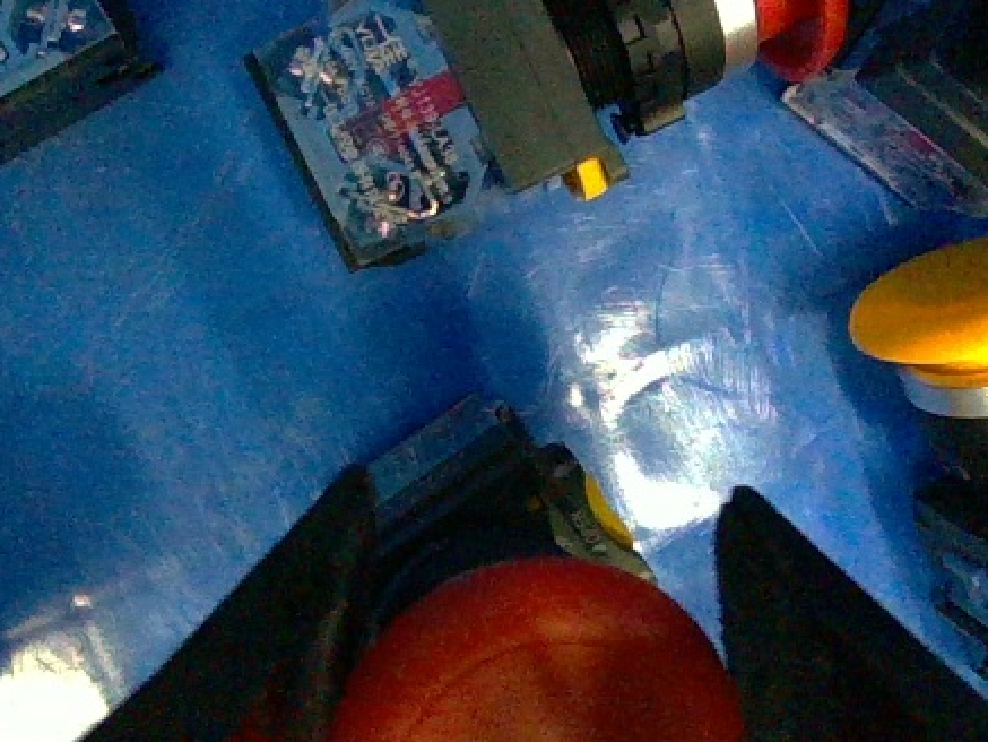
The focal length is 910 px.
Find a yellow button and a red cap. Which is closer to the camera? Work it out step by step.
Yellow button: at (986, 304), depth ≈ 12.7 cm
Red cap: at (548, 697), depth ≈ 7.8 cm
Depths: 7.8 < 12.7
Closer: red cap
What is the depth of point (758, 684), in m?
0.092
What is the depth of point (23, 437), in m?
0.143
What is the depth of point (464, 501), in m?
0.125
